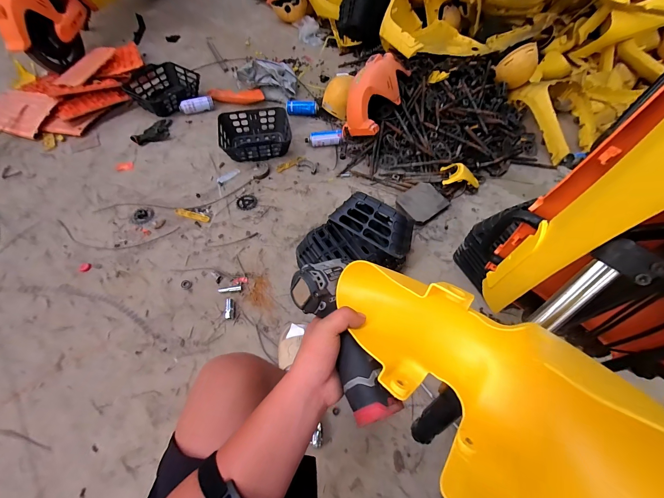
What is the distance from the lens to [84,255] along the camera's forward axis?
1.070m

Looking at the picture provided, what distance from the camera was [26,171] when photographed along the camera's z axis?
4.241 ft

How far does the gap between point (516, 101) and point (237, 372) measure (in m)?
2.055

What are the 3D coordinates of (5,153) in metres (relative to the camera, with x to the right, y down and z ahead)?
(-1.487, -0.433, 1.323)

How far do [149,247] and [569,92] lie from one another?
2.339 meters

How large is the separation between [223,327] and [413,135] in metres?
1.226

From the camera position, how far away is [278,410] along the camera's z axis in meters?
0.312

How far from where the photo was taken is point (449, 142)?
4.678 feet

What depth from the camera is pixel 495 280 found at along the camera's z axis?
485mm

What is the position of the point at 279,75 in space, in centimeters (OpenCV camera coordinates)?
(-30.3, -99.3, 166.5)

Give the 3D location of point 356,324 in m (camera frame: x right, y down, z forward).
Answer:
(0.029, 0.089, 0.346)

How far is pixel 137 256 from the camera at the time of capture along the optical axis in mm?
1088

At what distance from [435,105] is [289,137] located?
0.753m

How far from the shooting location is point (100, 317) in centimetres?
94.6

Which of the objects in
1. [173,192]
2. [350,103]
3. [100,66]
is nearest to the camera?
[173,192]

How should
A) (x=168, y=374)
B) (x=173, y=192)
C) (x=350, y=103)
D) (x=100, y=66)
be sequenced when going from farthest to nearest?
(x=100, y=66)
(x=350, y=103)
(x=173, y=192)
(x=168, y=374)

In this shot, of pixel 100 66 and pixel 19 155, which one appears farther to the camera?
pixel 100 66

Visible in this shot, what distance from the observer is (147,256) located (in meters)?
1.092

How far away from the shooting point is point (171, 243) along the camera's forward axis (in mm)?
1126

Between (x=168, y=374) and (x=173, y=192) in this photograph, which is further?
(x=173, y=192)

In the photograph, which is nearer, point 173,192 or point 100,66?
point 173,192

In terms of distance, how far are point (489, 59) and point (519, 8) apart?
507mm

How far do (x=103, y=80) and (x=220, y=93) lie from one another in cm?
64.9
